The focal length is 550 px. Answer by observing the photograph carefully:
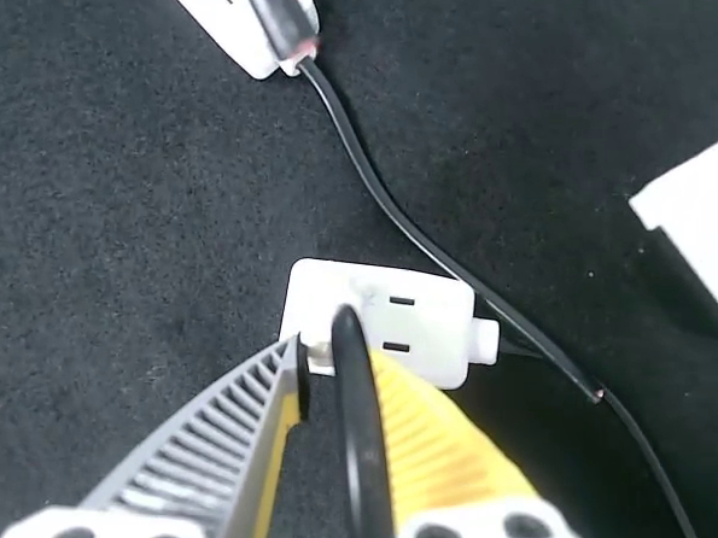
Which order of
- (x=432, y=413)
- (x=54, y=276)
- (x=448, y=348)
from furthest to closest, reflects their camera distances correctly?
1. (x=54, y=276)
2. (x=448, y=348)
3. (x=432, y=413)

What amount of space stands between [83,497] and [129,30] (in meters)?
0.131

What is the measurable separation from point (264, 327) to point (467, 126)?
0.253 feet

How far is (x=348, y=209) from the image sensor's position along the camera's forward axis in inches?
5.85

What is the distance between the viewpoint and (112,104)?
15.6 centimetres

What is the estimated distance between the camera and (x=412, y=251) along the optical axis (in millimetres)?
146

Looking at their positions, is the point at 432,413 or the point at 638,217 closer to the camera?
the point at 432,413

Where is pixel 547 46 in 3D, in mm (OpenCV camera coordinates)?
(51, -60, 152)

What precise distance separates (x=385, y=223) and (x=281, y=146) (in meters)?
0.036

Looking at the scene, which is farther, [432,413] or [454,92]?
[454,92]

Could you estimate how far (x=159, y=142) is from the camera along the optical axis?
154 millimetres

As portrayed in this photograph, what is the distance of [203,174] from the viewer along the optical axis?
15.2cm

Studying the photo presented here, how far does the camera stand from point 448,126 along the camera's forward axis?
150mm

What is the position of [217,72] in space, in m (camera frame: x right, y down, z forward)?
(-0.040, -0.056, 0.155)

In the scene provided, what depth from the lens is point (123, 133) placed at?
0.507 feet

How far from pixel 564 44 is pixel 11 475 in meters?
0.189

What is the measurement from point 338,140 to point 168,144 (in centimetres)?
4.8

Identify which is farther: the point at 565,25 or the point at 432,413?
the point at 565,25

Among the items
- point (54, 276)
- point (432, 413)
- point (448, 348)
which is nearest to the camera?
point (432, 413)

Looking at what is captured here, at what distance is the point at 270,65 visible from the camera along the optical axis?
154 millimetres

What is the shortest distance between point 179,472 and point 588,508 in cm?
10.2

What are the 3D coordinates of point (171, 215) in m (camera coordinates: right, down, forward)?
(-0.052, -0.015, 0.151)

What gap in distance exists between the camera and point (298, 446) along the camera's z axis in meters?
0.142
